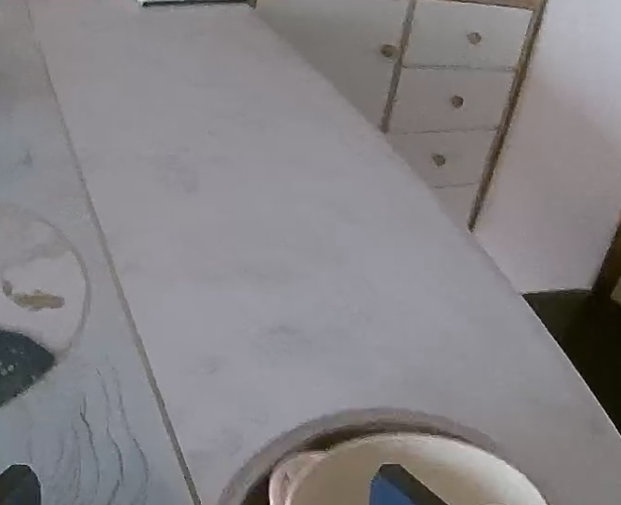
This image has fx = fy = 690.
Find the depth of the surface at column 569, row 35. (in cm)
I'd estimate 123.4 cm.
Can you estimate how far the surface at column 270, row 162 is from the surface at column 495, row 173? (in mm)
Approximately 978 mm.
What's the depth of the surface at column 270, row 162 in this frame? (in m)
The camera is 0.643 m from the surface at column 270, row 162.
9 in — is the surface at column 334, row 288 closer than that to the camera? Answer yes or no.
No.
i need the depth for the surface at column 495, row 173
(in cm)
150.8 cm from the camera.
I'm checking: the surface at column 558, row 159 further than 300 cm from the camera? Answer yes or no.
No.
